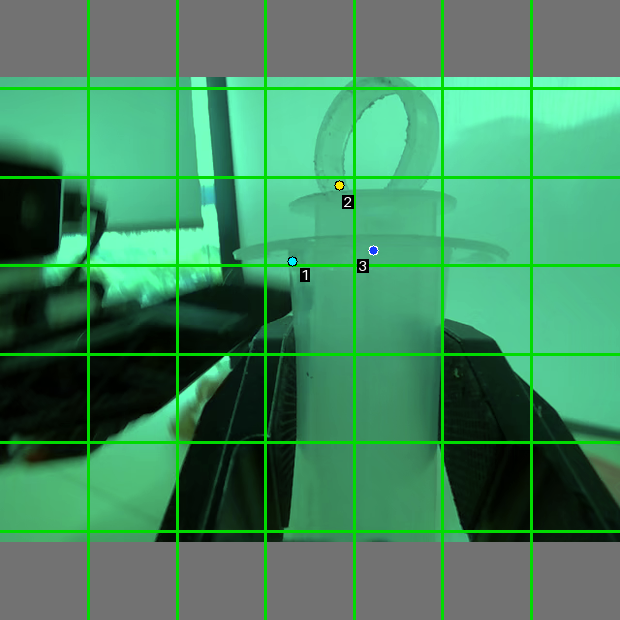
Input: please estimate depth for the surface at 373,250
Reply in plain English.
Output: Around 76 millimetres.
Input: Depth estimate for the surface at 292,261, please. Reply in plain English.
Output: 87 millimetres, roughly.
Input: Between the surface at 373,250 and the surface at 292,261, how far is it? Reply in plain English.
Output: It's about 20 millimetres.
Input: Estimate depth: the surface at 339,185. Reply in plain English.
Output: 85 millimetres from the camera.
